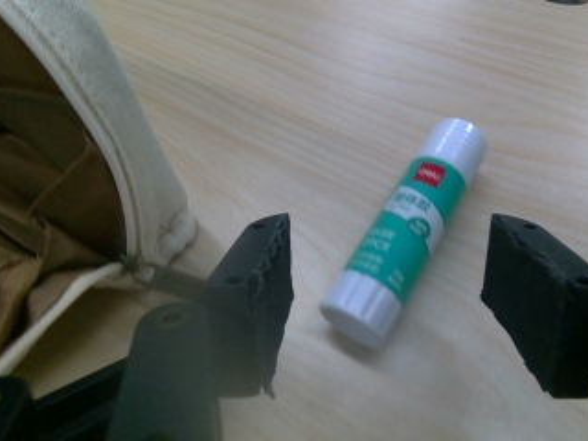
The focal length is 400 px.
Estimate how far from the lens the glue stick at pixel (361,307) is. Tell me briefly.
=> The glue stick at pixel (361,307) is at a depth of 12.6 centimetres.
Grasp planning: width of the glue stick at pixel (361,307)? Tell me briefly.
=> The real width of the glue stick at pixel (361,307) is roughly 2.2 centimetres.
